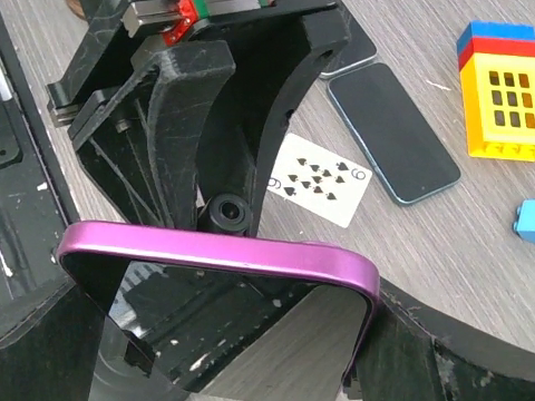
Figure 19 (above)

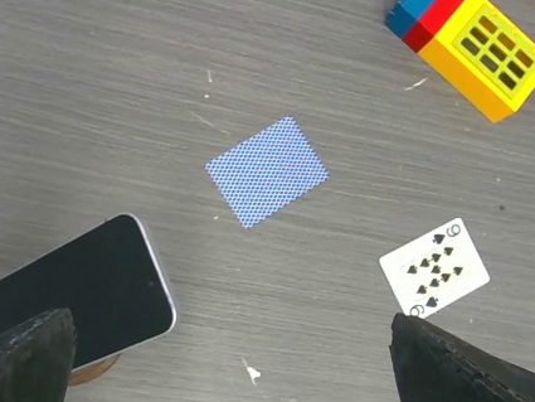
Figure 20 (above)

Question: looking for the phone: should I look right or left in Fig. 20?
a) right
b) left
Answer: b

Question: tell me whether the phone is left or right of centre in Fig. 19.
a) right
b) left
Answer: a

